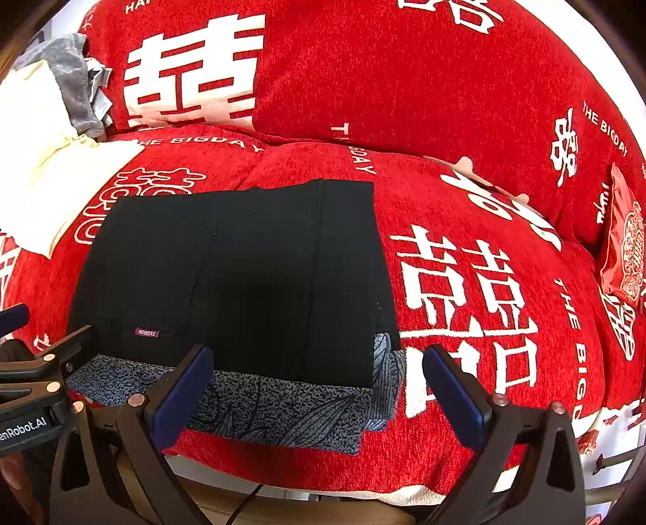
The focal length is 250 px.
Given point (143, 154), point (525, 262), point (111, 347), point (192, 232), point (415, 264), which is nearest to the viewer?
point (111, 347)

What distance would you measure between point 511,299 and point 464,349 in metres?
0.12

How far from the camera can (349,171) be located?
0.36 meters

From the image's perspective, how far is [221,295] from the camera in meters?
0.15

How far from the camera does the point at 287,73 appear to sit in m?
0.35

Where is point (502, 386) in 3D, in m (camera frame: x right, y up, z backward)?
(0.187, -0.111, -0.180)

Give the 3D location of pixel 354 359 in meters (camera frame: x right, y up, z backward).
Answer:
(0.020, -0.045, -0.130)

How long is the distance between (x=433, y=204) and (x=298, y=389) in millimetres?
329

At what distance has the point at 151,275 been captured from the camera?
158 millimetres

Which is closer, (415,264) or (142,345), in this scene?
(142,345)

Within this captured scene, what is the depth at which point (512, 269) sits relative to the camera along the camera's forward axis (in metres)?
0.27

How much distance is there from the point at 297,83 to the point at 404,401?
1.650 feet

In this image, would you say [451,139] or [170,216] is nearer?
[170,216]

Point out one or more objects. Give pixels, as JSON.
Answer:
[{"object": "red packet", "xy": [622, 246]}]

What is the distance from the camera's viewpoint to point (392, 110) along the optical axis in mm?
358

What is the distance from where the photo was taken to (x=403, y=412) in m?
0.17

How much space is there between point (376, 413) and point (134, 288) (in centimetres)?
18.7

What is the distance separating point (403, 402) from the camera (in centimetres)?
17.4
